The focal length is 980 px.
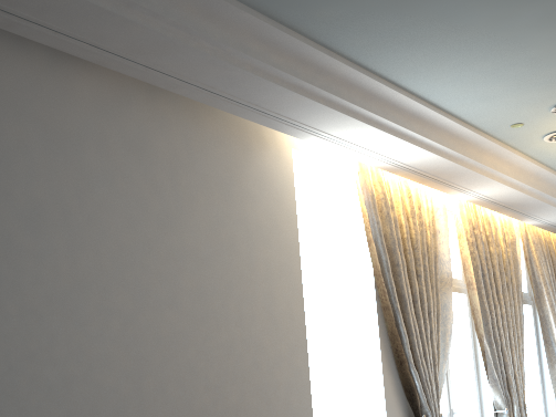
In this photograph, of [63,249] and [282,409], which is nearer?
[63,249]

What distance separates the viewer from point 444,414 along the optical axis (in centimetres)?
1145

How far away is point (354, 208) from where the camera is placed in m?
10.5

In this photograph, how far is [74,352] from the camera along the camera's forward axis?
6.63m

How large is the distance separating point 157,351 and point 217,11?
8.11 feet

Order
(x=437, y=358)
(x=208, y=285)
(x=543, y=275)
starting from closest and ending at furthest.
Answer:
(x=208, y=285) → (x=437, y=358) → (x=543, y=275)

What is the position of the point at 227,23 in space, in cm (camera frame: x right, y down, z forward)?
(-34, -127, 696)

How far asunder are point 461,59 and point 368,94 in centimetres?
90

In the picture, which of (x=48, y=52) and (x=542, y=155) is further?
(x=542, y=155)

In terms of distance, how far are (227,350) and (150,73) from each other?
7.48ft

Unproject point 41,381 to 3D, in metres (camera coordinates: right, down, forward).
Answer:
(-1.50, 1.10, 6.35)

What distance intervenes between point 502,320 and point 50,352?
7445mm

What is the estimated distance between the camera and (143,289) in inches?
287

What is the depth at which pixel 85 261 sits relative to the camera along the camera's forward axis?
6881 mm

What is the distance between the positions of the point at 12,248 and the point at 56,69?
1382 millimetres

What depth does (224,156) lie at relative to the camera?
8454 mm

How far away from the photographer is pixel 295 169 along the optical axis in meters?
10.1

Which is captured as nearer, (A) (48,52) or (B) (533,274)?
(A) (48,52)

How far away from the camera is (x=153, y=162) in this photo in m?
7.67

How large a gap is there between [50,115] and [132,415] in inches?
84.4

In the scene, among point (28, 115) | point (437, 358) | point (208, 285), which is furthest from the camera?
point (437, 358)

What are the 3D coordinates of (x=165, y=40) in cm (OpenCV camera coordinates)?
(-74, -111, 671)

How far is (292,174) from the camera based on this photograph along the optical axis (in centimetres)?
928
